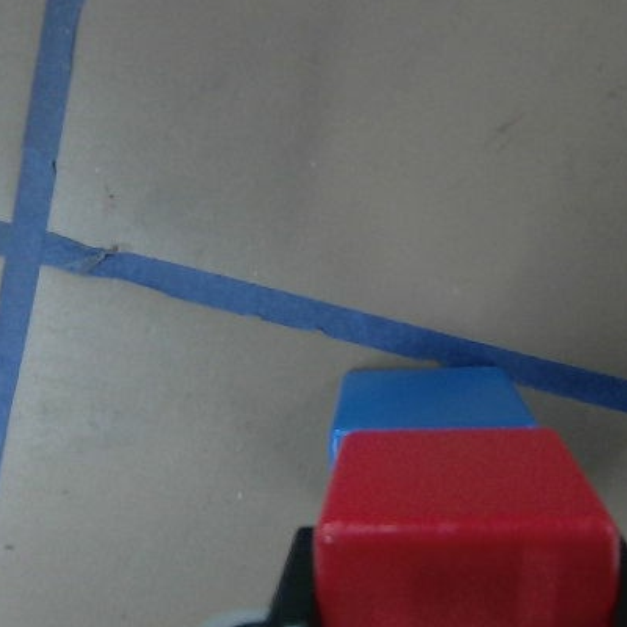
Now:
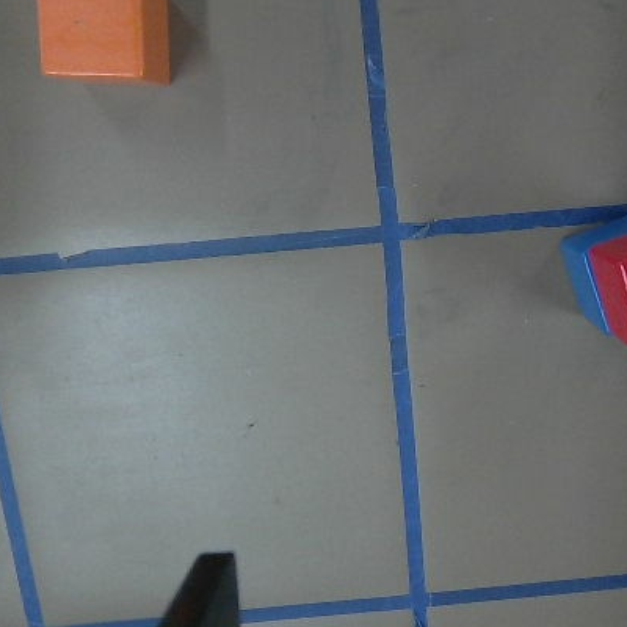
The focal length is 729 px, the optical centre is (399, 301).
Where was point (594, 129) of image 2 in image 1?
[475, 187]
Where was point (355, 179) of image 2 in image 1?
out of view
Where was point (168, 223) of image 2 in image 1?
out of view
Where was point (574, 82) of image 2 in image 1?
[463, 84]
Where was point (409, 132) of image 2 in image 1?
[117, 64]
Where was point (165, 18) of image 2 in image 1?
out of view
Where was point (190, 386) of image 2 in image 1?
out of view
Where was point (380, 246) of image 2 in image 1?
out of view
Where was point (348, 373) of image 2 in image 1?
out of view
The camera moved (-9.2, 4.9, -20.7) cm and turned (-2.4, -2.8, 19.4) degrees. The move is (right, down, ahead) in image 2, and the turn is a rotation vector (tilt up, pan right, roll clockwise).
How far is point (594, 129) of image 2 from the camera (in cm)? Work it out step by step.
Same point in image 1: (475, 187)
Lens distortion: small
Corrected for the turn = (475, 187) rotated by (2.4, 2.8, -19.4) degrees = (463, 130)
Parallax in x = 463 - 594 = -131 px
Pixels from centre = 463 - 399 = 64 px
Depth = (focal length * move right - pixels from centre * move ahead) / parallax = (729 * (-9.2) - 64 * (-20.7)) / (-131) = (-6706.8 - (-1324.8)) / (-131) = -5382 / (-131) = 41.1 cm
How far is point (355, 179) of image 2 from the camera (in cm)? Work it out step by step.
Same point in image 1: out of view, so can't triangulate
Depth ~ 41.5 cm
